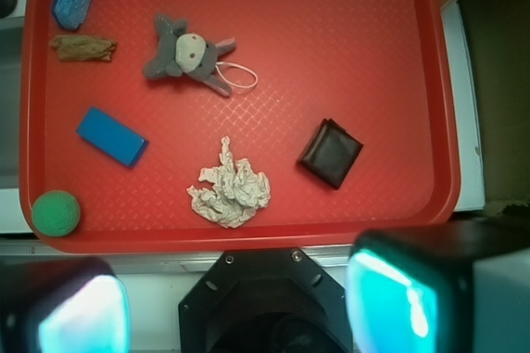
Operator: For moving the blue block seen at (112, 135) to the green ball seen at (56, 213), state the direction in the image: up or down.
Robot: down
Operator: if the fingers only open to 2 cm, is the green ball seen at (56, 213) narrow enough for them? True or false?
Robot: False
